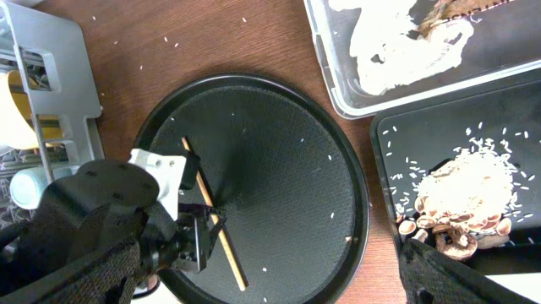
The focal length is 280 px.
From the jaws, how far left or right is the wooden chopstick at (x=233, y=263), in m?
Probably 0.052 meters to the left.

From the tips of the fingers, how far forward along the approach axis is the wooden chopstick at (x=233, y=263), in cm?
22.6 centimeters along the approach axis.

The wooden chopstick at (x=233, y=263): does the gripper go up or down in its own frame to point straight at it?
You'd move down.

